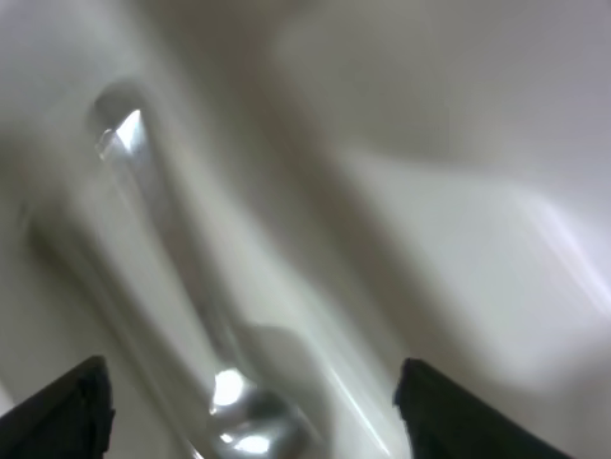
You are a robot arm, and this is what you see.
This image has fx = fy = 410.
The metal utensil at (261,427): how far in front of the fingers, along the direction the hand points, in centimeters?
Roughly 4.8 centimeters
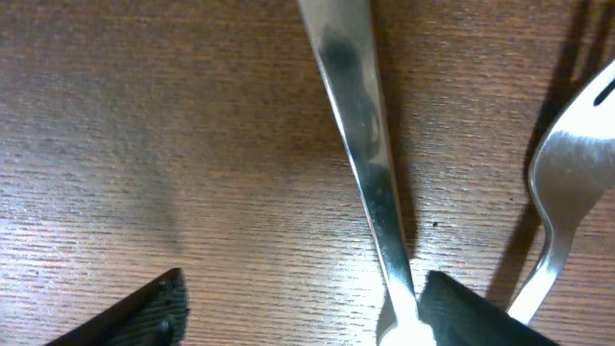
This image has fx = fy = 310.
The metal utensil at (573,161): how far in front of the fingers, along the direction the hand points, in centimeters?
Roughly 1.2 centimeters
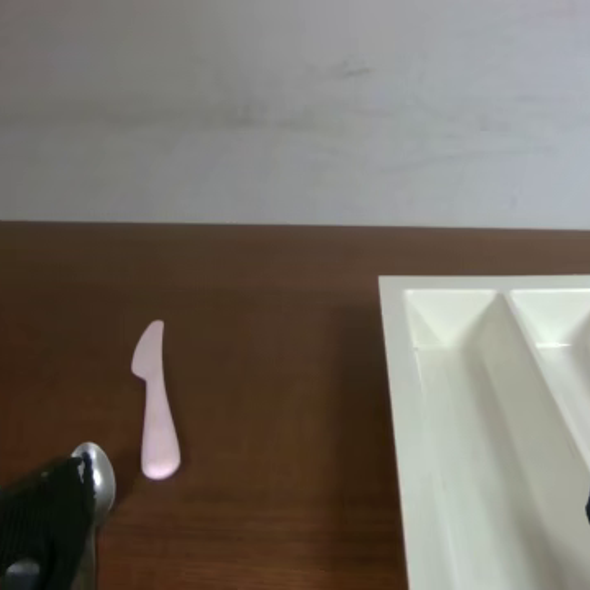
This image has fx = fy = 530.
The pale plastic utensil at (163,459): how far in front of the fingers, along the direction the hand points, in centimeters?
Roughly 16.2 centimeters
